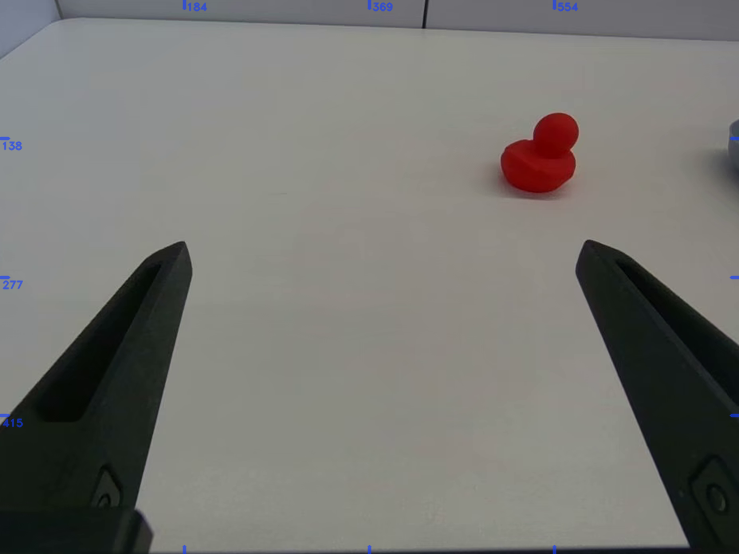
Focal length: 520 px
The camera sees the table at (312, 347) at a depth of 9 in.
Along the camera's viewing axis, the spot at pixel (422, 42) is 22 in out.
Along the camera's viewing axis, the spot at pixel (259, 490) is 7 in out.
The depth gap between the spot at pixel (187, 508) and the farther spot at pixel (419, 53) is 14 in.
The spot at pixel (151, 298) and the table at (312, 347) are 5 in apart.
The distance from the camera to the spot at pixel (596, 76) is 20 in.
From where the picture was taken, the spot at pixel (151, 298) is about 4 in away.
